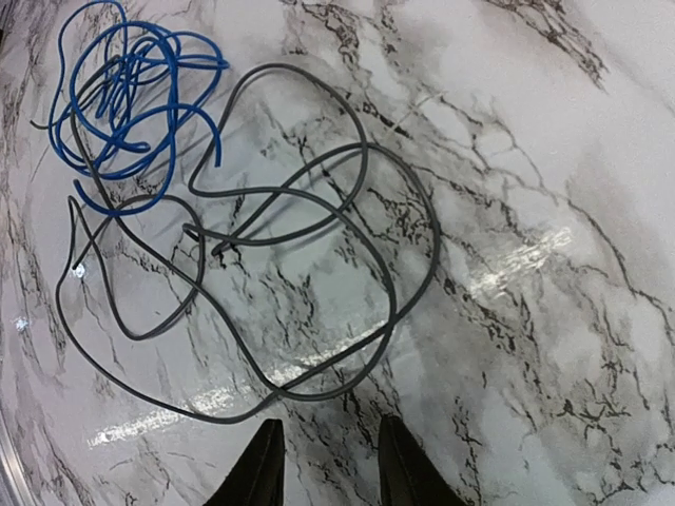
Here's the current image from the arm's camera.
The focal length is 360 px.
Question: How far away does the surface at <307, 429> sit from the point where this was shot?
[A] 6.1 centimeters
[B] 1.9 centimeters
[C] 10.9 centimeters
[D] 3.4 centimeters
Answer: C

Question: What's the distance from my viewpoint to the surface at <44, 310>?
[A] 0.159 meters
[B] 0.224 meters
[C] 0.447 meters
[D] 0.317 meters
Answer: A

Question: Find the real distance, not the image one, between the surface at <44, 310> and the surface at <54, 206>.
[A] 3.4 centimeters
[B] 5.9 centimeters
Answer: B

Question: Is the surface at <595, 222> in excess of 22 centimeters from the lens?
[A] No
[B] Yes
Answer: A

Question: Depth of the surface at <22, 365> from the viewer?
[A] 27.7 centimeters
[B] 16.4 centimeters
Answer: B

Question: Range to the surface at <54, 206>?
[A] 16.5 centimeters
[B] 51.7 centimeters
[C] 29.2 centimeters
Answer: A

